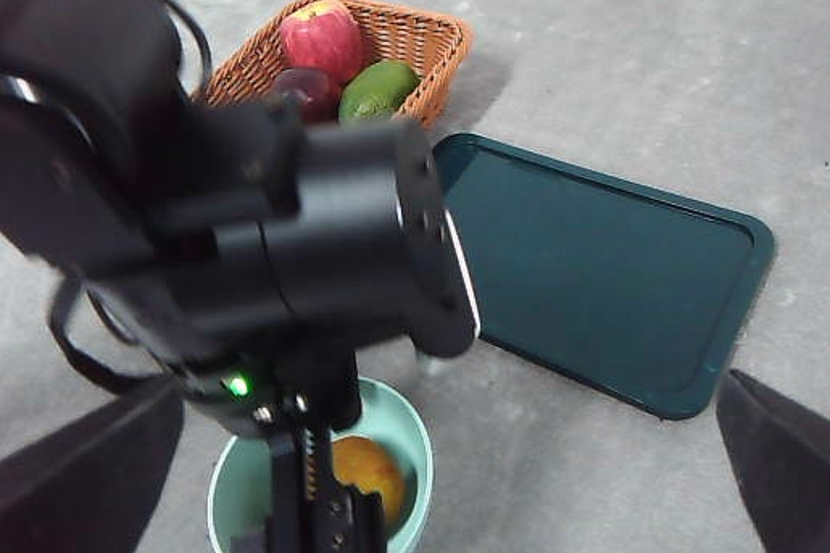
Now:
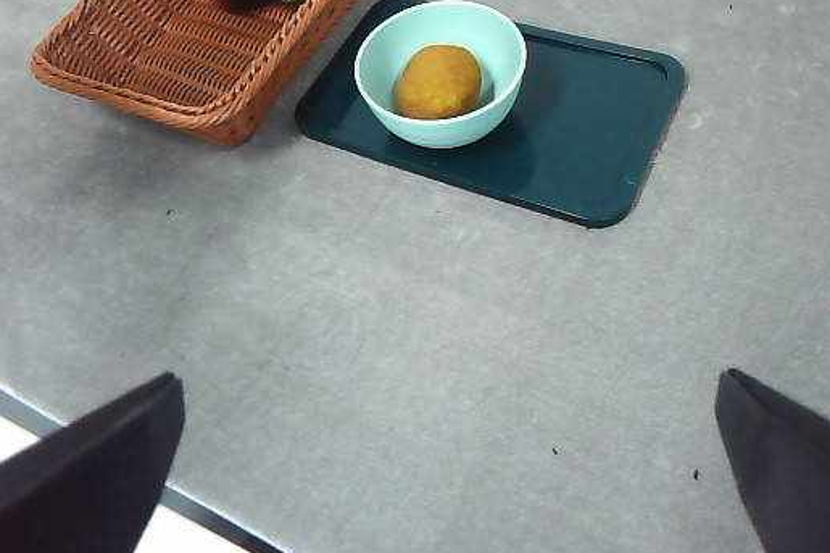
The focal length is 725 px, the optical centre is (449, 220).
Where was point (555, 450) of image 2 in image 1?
out of view
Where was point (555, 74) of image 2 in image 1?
[629, 231]
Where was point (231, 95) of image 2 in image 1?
hidden
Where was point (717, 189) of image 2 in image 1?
[813, 383]
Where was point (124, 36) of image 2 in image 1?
hidden
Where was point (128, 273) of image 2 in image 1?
hidden
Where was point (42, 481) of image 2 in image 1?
on the gripper
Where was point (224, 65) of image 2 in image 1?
hidden
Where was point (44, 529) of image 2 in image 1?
on the gripper
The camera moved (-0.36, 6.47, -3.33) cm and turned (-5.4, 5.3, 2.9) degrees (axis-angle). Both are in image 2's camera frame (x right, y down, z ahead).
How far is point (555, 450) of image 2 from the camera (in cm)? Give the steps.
Match in image 1: out of view, so can't triangulate
Depth: about 40.2 cm
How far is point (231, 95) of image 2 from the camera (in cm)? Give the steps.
Match in image 1: hidden, so can't triangulate
Depth: about 50.5 cm
